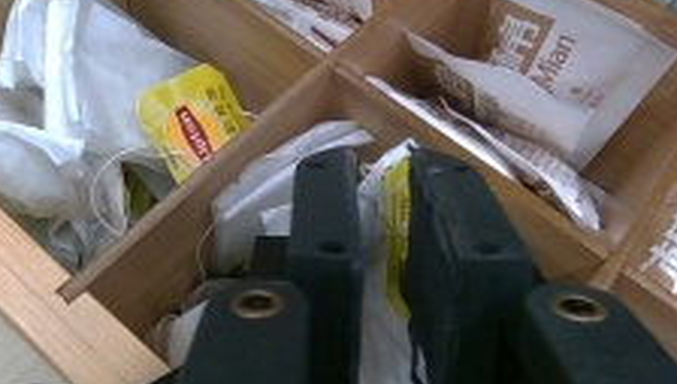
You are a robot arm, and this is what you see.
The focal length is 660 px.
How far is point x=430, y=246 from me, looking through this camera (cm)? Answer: around 8.7 centimetres
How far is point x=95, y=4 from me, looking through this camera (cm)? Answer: around 14.8 centimetres
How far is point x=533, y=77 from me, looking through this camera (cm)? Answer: around 18.1 centimetres
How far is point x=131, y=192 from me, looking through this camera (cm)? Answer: around 14.0 centimetres
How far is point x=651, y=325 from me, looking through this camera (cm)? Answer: around 12.9 centimetres
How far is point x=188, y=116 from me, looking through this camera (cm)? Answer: around 14.7 centimetres
